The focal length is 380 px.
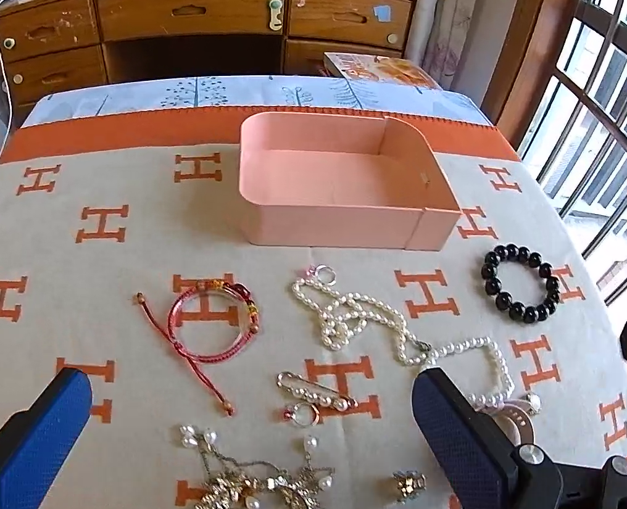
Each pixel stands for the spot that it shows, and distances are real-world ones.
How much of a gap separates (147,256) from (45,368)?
4.82 inches

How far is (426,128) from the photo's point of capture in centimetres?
46.8

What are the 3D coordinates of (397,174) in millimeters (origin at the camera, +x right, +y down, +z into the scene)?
(89, -83, 387)

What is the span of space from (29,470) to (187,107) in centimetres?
45.3

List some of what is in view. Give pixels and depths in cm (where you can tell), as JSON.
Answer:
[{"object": "empty pink box", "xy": [337, 182], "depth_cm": 37.1}, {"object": "red cord bracelet", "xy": [211, 318]}, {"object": "pearl necklace", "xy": [377, 318]}, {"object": "wooden desk", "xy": [202, 12], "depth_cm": 80.0}, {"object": "black bead bracelet", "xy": [523, 284]}, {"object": "orange-and-beige blanket", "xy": [53, 277], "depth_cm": 25.9}]

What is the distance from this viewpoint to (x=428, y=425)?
10.0 centimetres

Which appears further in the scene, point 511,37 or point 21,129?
point 511,37

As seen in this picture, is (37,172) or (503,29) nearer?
(37,172)

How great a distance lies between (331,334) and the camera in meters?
0.271

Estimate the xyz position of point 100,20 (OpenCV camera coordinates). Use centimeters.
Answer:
(-52.8, -63.2, 74.6)

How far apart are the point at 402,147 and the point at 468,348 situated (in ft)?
0.690

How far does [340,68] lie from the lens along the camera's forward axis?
76.9 cm

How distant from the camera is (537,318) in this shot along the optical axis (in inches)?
11.70

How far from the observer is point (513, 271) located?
340mm

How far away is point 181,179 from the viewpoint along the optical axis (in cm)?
34.7

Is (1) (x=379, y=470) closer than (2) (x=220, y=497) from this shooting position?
No

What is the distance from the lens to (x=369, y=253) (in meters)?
0.323

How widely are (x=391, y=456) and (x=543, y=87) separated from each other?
36.10 inches
